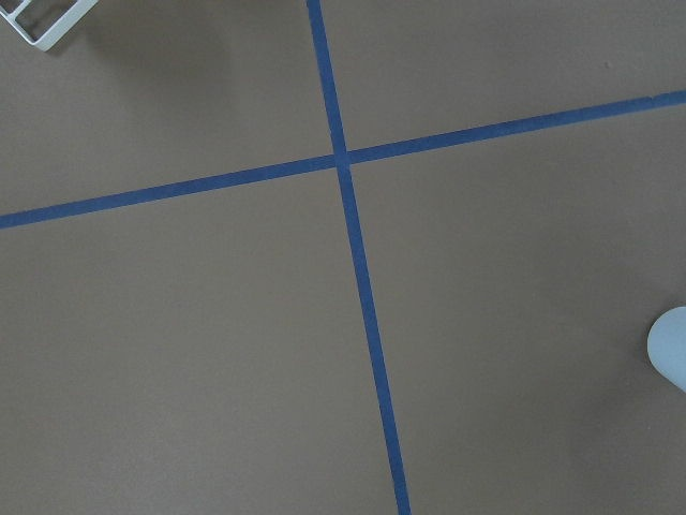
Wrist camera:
The camera is separated from pixel [376, 407] by 0.386 m.
The camera is separated from pixel [478, 225] by 0.376 m.
The camera is separated from pixel [167, 263] by 0.381 m.
The camera is separated from pixel [307, 299] by 0.381 m.
The camera is separated from pixel [133, 114] by 0.373 m.
The camera is separated from pixel [387, 352] by 0.383 m.
